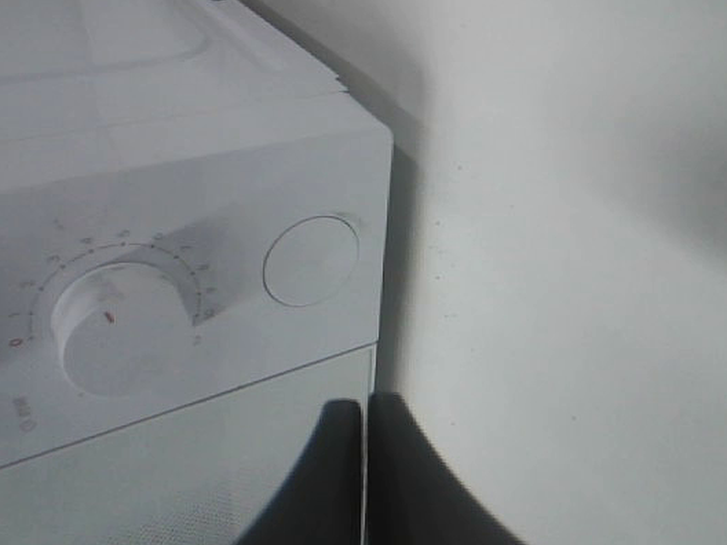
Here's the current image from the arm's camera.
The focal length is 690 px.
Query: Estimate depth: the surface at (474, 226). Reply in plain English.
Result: It's roughly 22.3cm from the lens.
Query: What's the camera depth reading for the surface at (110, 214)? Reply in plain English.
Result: It's 18.9cm away.
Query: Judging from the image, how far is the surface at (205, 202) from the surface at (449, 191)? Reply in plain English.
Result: I get 8.2cm.
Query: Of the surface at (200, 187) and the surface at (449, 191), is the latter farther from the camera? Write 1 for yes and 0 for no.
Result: 1
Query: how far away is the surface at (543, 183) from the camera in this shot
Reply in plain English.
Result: Maybe 19.0cm.
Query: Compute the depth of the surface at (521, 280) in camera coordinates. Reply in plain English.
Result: Its depth is about 20.7cm.
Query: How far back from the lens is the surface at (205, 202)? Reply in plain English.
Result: The camera is 20.1cm from the surface at (205, 202).
